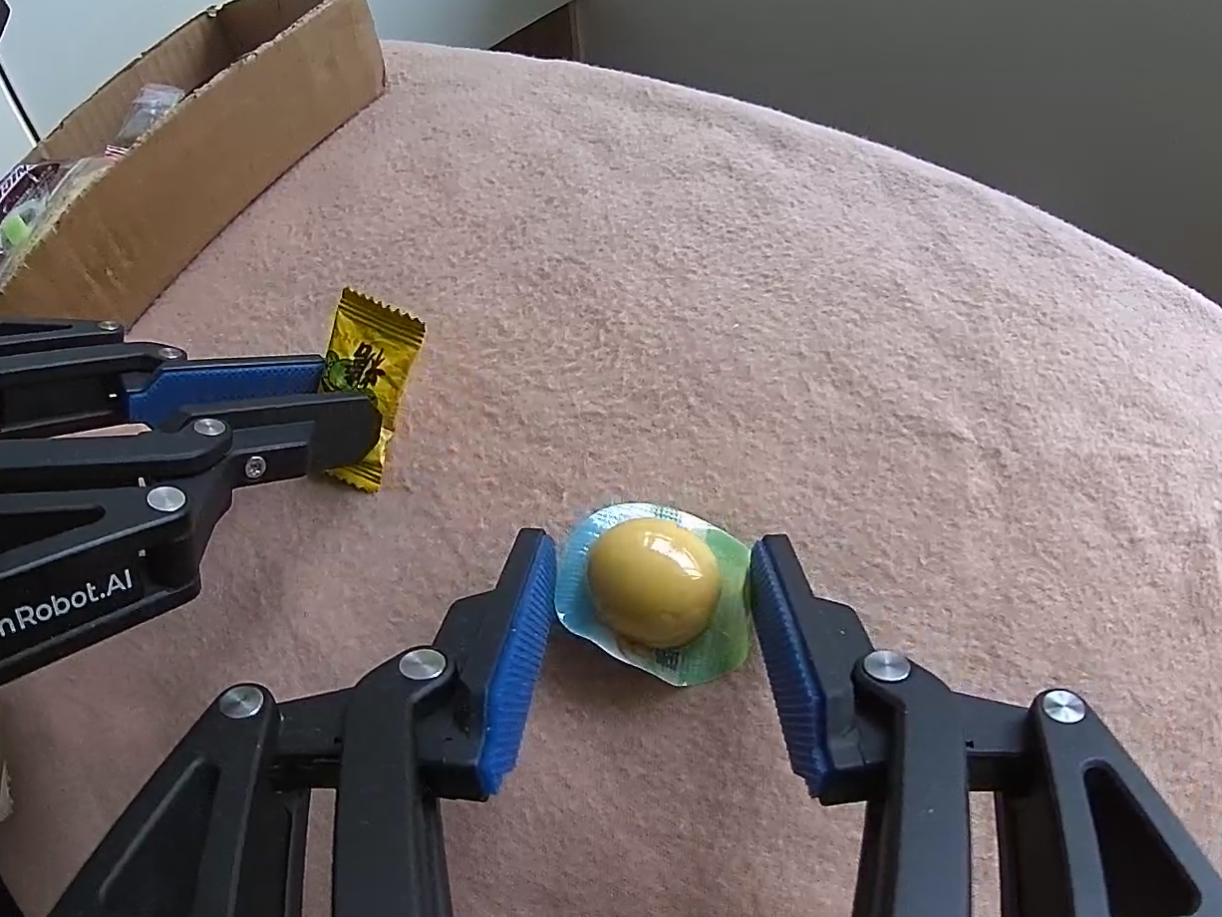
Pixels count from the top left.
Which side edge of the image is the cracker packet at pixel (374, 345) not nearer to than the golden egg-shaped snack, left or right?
Right
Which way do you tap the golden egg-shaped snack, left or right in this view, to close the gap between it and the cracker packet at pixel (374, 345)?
Left
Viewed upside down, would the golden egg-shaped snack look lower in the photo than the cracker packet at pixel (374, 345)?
No
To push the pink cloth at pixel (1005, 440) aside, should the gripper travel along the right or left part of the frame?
Right
